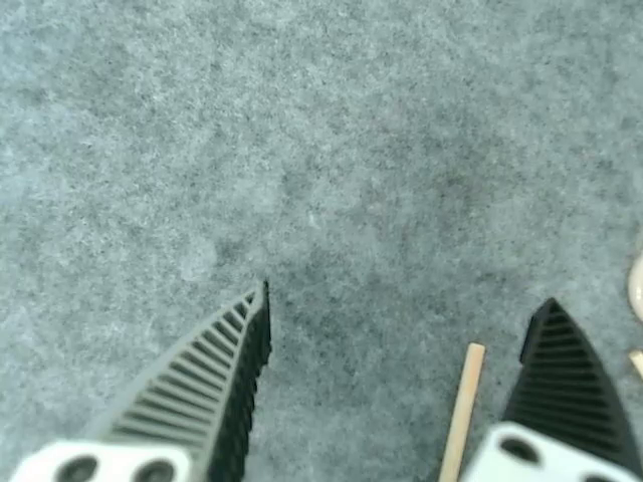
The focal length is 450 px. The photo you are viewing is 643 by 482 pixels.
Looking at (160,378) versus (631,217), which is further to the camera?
(631,217)

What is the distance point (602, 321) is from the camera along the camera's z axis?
0.540 feet

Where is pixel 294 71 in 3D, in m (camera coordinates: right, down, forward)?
(-0.008, -0.058, 0.152)

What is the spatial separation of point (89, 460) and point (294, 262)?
89mm

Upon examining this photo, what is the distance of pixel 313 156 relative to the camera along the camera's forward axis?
0.153 m

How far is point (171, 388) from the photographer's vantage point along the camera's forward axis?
3.62 inches

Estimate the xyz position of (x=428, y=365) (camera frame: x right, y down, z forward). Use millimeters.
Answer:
(38, 42, 158)

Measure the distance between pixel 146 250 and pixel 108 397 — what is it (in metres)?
0.048

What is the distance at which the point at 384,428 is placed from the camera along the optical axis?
155 mm

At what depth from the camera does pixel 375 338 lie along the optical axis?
0.510 ft

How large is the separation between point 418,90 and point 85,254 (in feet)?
0.402

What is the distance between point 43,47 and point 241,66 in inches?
2.40

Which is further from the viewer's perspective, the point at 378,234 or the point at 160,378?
the point at 378,234

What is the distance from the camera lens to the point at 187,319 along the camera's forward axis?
146mm

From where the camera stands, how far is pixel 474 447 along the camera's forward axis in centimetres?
15.8

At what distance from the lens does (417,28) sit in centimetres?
15.9

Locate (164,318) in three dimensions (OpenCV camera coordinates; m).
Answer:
(-0.050, 0.024, 0.146)

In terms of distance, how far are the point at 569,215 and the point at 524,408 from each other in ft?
0.358

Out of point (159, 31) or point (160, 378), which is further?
point (159, 31)

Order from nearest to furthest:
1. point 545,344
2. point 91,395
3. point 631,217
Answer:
point 545,344 → point 91,395 → point 631,217

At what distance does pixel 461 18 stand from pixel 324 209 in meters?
0.084

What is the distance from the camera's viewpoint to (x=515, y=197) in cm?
16.3

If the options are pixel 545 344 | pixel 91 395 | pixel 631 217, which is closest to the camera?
pixel 545 344
